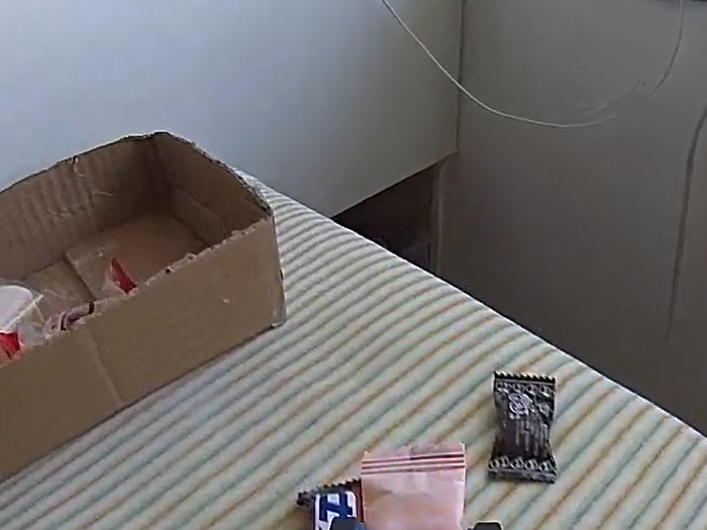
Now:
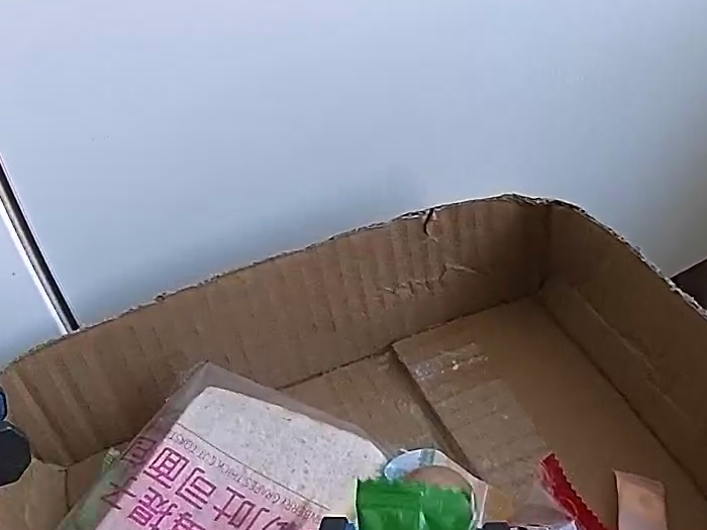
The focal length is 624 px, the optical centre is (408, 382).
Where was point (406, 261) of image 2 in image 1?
[64, 193]
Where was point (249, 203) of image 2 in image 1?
out of view
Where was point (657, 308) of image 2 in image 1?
[208, 176]
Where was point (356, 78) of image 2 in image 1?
[29, 84]
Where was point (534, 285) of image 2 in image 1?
[162, 198]
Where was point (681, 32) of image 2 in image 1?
[290, 5]
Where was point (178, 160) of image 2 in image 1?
out of view
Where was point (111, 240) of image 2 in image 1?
out of view
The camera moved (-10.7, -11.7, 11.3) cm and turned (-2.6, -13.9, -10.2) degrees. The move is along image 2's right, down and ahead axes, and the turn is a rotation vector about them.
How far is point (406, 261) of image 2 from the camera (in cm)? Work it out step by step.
In image 1: (64, 193)
Lens distortion: too large to triangulate
Estimated depth ≈ 26.6 cm
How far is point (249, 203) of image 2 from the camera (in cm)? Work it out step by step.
In image 1: out of view, so can't triangulate
Estimated depth ≈ 26.5 cm
